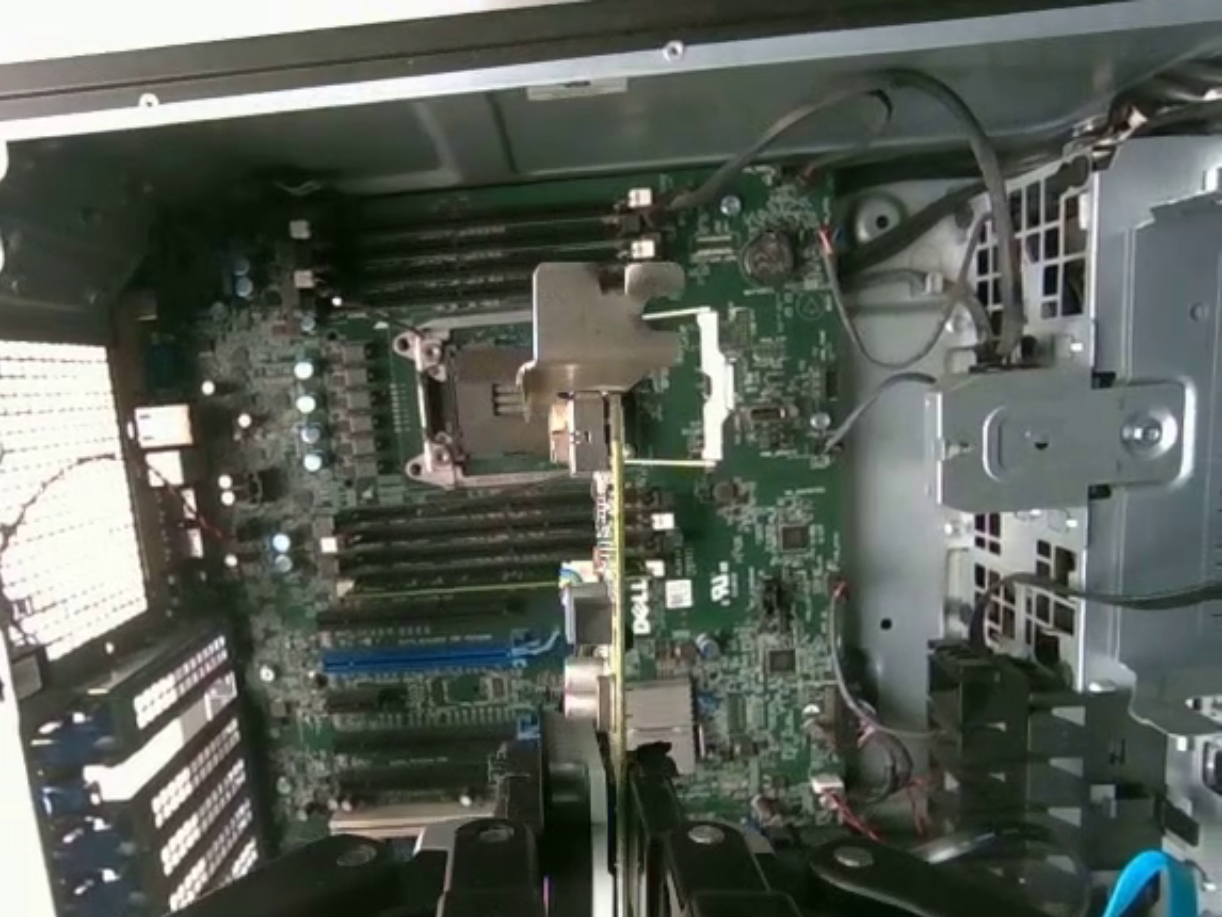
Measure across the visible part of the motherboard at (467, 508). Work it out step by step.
Actual size ≈ 29.2 cm
Edge pixels: (198, 522), (839, 490)
Size in pixels = √((839 - 198)² + (522 - 490)²) = 642 px
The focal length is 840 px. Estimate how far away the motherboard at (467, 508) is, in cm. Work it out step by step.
Depth = focal length · actual size / size in pixels = 840 · 29.2 / 642 = 38.2 cm
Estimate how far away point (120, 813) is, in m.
0.299
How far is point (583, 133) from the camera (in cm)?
30.2
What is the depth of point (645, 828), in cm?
12.0
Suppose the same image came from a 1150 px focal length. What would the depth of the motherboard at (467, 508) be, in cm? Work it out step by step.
Depth = focal length · actual size / size in pixels = 1150 · 29.2 / 642 = 52.3 cm
